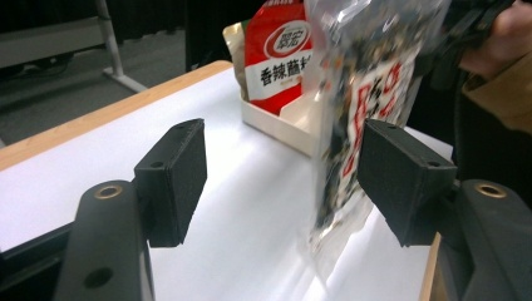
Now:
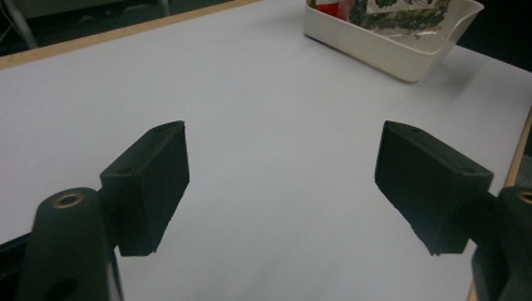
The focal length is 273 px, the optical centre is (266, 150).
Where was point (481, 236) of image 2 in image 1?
on the gripper
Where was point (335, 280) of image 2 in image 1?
out of view
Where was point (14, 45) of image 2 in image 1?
out of view
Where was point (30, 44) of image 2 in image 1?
out of view
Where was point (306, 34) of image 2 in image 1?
[245, 121]
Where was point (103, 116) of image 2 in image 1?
hidden
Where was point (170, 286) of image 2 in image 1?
out of view
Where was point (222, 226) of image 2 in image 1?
out of view
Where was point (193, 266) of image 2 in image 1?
out of view
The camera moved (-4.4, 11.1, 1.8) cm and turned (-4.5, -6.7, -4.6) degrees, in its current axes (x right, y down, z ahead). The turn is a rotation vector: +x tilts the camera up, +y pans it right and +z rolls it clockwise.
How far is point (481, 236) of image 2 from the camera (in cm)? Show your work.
Same point in image 1: it moves with the camera, so can't triangulate
Estimated depth ≈ 6.8 cm
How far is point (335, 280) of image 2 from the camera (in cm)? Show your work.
Same point in image 1: out of view, so can't triangulate
Estimated depth ≈ 19.4 cm
